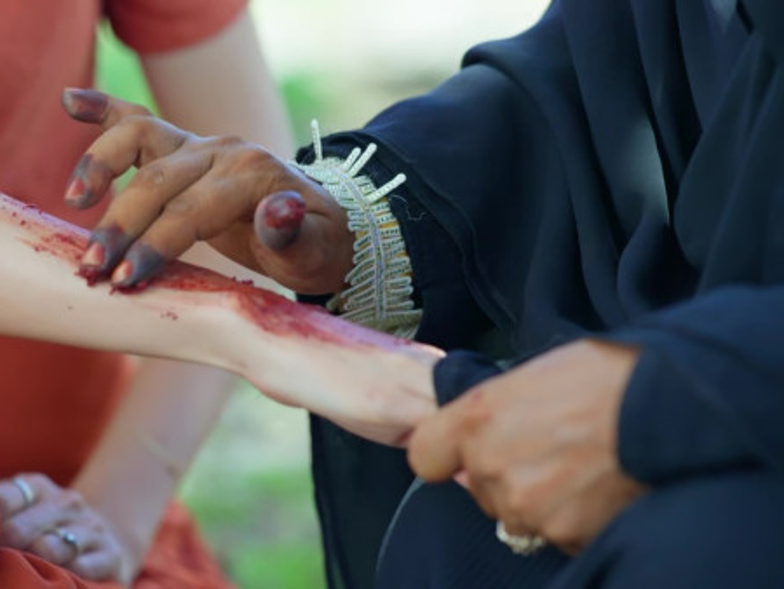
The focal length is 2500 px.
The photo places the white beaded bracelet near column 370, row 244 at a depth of 93.0 centimeters.
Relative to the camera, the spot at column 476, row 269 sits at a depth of 94.2 centimeters.
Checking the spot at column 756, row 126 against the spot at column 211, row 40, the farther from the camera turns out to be the spot at column 211, row 40.
